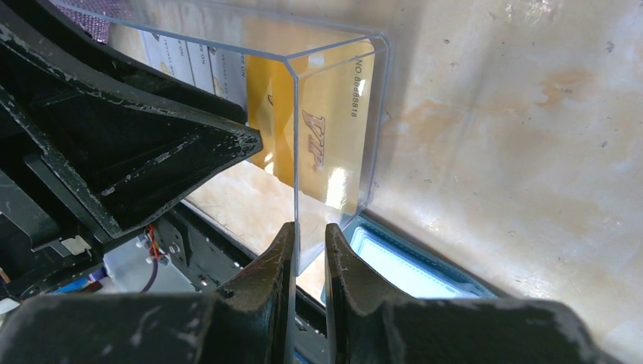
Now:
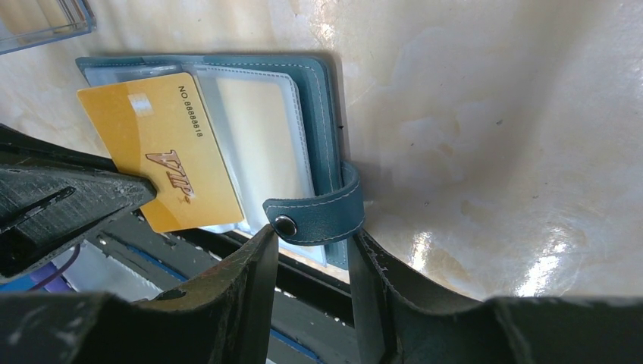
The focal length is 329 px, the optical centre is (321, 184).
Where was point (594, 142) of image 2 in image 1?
out of view
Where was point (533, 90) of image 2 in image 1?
out of view
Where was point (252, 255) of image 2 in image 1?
on the gripper
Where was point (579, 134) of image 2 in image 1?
out of view
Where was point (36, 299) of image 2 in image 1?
on the gripper
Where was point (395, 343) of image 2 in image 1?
on the gripper
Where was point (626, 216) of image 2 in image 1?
out of view
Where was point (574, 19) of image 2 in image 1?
out of view
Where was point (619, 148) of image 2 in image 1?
out of view
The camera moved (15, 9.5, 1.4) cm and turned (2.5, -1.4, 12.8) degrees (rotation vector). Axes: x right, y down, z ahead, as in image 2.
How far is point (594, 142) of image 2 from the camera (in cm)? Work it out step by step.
Match in image 1: out of view, so can't triangulate
Depth ≈ 8.3 cm
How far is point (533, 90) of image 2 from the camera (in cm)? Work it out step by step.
Match in image 1: out of view, so can't triangulate
Depth ≈ 8.4 cm
